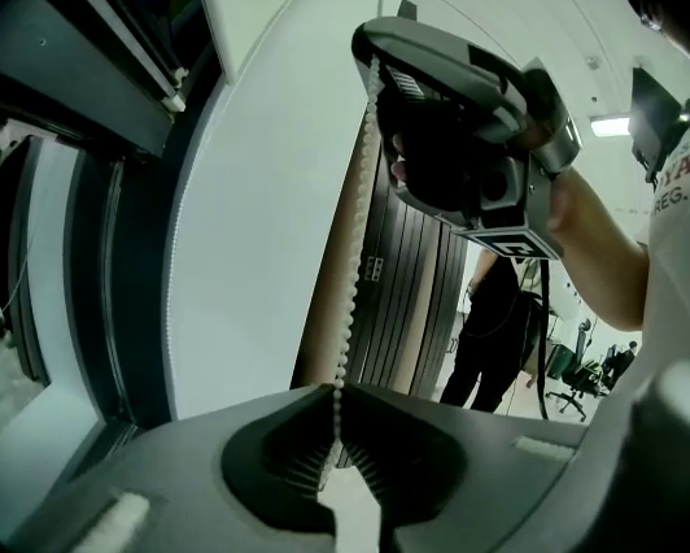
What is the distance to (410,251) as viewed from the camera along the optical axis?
541 millimetres

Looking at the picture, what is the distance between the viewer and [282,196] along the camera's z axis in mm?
288

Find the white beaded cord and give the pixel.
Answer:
[356,262]

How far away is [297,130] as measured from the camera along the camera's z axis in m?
0.275

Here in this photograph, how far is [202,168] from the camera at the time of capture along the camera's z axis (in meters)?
0.241

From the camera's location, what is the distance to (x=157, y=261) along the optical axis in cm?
22.7

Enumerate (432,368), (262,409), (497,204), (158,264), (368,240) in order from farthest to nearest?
(432,368) > (368,240) > (158,264) > (497,204) > (262,409)

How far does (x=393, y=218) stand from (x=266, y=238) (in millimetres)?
279

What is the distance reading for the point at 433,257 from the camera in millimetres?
585

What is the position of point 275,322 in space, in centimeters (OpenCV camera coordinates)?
(-12.1, 8.0, 32.2)

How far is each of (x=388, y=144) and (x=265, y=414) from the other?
0.176 m

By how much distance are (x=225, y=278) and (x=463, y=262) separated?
692mm

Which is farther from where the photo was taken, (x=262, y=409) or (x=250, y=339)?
(x=250, y=339)

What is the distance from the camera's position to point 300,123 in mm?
274

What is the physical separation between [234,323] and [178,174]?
252 mm

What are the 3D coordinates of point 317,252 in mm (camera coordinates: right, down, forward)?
(-47, -41, 327)

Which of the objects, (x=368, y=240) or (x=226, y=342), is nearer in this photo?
(x=226, y=342)

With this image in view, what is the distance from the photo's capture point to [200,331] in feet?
0.898
